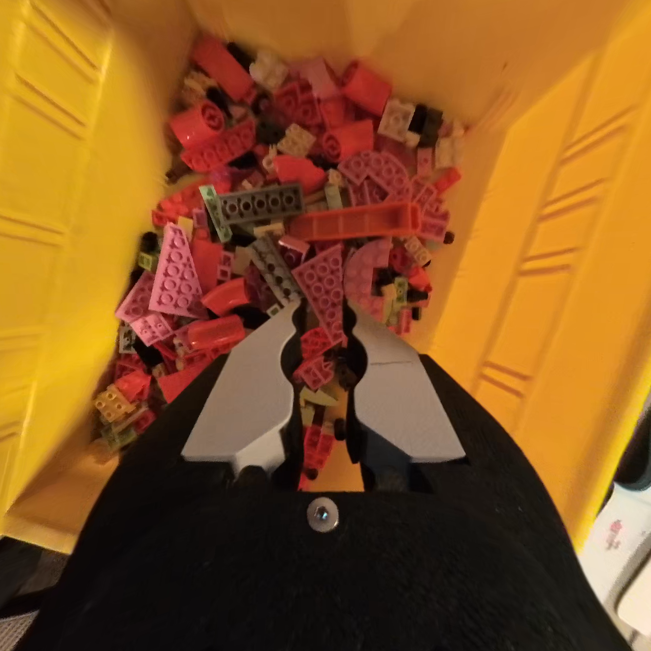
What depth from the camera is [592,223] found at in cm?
9.5

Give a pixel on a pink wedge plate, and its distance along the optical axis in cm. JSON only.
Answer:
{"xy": [326, 281], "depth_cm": 16.4}

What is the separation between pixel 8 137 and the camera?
0.093 metres

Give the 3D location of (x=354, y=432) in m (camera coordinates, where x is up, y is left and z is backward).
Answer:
(-0.028, -0.008, -0.072)

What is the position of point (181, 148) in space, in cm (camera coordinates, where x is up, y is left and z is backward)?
(11.2, 9.1, -17.2)

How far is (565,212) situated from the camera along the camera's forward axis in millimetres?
108

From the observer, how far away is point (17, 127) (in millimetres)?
94

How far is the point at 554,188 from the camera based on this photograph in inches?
4.62

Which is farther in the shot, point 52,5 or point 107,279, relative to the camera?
point 107,279

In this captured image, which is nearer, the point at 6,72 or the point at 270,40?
the point at 6,72

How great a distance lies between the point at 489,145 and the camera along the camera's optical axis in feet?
0.544

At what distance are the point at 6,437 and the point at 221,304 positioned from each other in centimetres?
11.2

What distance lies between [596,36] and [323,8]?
11.8 cm

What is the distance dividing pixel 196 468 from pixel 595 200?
5.93 inches

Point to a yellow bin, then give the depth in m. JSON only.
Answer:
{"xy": [528, 176], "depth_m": 0.136}

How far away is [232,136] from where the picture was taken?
15.9 centimetres

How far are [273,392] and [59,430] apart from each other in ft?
0.501

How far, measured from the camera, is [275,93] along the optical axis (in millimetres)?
163

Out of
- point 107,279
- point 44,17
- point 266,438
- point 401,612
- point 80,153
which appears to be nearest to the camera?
point 401,612
